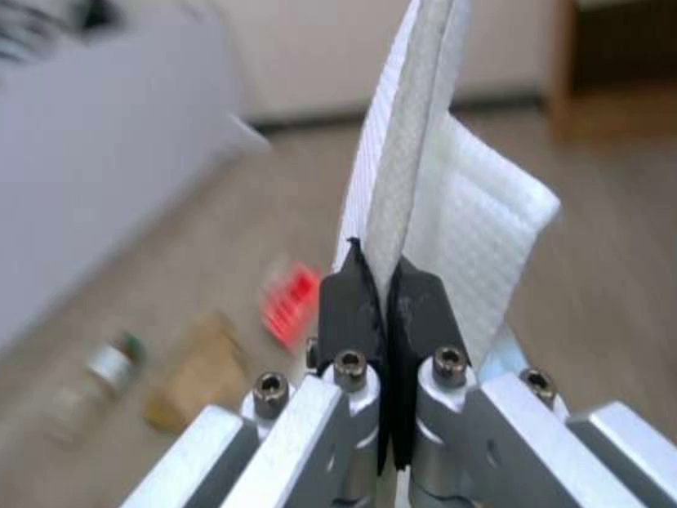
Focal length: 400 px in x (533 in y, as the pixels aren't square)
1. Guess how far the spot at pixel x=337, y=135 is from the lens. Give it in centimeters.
123.2
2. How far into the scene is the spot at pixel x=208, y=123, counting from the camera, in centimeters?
151.8
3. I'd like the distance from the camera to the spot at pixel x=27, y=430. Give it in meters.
0.632
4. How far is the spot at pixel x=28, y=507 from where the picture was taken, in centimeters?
53.4
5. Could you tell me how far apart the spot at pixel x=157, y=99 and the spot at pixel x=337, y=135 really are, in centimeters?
60.8
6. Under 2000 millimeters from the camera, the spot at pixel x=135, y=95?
yep
